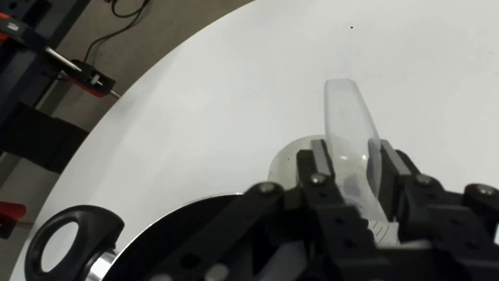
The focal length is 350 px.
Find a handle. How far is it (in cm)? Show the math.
Pixel: (98, 221)
Edge pixels: (39, 229), (90, 265)
Size in the image = √((90 − 39)² + (265 − 229)²) = 62 px
Physical size ≈ 5.0 cm
Distance from the camera = focal length × physical size ÷ size in the image = 350 × 5.0 ÷ 62 = 28.2 cm
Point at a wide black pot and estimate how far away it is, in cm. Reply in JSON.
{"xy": [98, 270], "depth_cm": 28.2}
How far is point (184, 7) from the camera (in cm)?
134.5
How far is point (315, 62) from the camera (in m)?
0.436
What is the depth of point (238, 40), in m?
0.468
